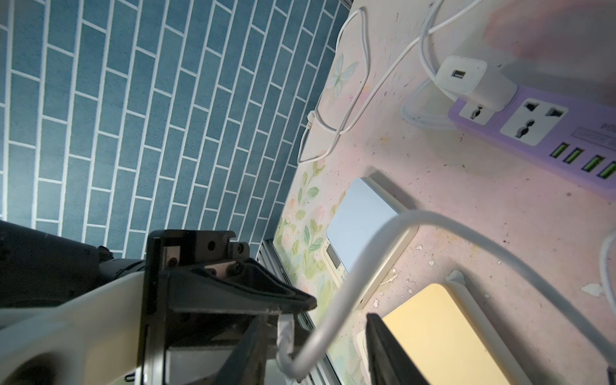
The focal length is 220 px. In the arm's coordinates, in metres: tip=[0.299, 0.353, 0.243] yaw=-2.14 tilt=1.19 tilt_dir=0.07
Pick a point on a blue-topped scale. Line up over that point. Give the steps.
Blue-topped scale: pixel (362, 220)
Where the gripper would land: (502, 307)
Gap right in the picture ≈ -0.140 m
Gap up in the picture ≈ 0.112 m
Picture right, in the arm's axes = (cos(yaw), sin(yaw)) = (cos(-2.14), sin(-2.14)) = (-0.539, -0.842)
Picture up, in the arm's axes = (-sin(yaw), cos(yaw)) = (0.842, -0.539)
Move = gap right · picture right + gap up · picture up = -0.140 · (-0.539, -0.842) + 0.112 · (0.842, -0.539) = (0.170, 0.058) m
New position = tip + move = (0.299, 0.353) + (0.170, 0.058) = (0.469, 0.411) m
Distance to move = √(0.170² + 0.058²) = 0.180 m
Already lined up (within 0.02 m)? 0.180 ≥ 0.02, so no
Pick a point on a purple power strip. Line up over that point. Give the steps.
Purple power strip: pixel (533, 127)
Where the gripper would land: (502, 307)
Gap right in the picture ≈ 0.069 m
Gap up in the picture ≈ 0.144 m
Picture right, in the arm's axes = (cos(yaw), sin(yaw)) = (cos(-2.14), sin(-2.14)) = (-0.539, -0.842)
Picture up, in the arm's axes = (-sin(yaw), cos(yaw)) = (0.842, -0.539)
Move = gap right · picture right + gap up · picture up = 0.069 · (-0.539, -0.842) + 0.144 · (0.842, -0.539) = (0.084, -0.136) m
New position = tip + move = (0.299, 0.353) + (0.084, -0.136) = (0.383, 0.217) m
Distance to move = √(0.084² + (-0.136)²) = 0.160 m
Already lined up (within 0.02 m)? 0.160 ≥ 0.02, so no
